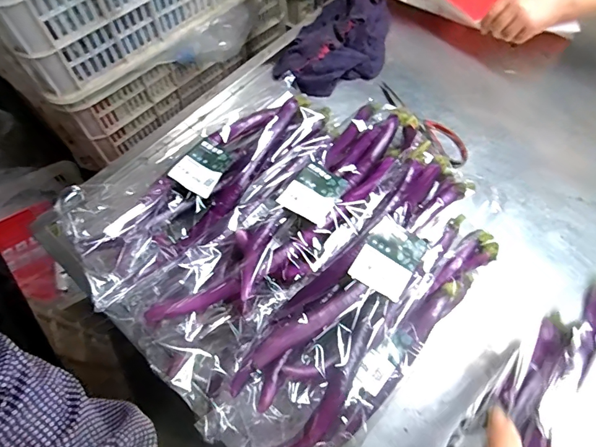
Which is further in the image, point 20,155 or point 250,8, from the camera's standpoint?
point 20,155

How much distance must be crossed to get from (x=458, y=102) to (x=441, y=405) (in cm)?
47.9

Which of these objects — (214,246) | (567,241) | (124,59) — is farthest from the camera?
(124,59)

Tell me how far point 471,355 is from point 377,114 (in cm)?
37.4

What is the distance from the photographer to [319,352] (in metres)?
0.438

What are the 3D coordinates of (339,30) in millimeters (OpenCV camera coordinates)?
(73, -337, 739)

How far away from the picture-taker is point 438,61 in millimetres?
729

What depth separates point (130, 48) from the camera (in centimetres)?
85.0

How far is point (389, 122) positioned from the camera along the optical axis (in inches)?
23.88

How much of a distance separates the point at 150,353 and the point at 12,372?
8.25 inches

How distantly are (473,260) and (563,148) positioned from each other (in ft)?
0.990

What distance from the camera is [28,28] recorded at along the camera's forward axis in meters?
0.687

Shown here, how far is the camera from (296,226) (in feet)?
1.699

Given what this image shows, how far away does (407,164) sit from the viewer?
1.787ft

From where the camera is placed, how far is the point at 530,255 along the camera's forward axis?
23.35 inches

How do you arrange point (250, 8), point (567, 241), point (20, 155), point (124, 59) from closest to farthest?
point (567, 241)
point (124, 59)
point (250, 8)
point (20, 155)

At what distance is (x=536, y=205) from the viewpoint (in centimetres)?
62.6

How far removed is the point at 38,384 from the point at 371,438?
0.350 meters

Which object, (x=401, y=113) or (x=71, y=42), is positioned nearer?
(x=401, y=113)

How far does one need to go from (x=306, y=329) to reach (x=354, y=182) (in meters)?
0.226

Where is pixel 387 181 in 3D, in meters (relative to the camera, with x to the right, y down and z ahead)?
(0.117, -0.054, 0.544)

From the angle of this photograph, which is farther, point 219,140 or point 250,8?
point 250,8

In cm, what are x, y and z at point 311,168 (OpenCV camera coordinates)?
(1.8, -7.1, 55.3)
